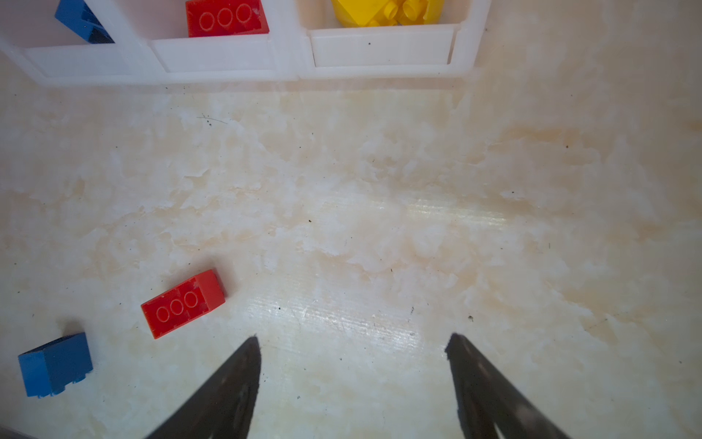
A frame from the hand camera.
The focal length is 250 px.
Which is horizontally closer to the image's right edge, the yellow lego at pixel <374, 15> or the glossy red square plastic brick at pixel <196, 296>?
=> the yellow lego
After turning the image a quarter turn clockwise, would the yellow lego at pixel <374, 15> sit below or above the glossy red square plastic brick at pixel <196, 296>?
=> below
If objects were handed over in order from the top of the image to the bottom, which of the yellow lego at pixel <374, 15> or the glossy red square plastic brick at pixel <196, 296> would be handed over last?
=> the glossy red square plastic brick
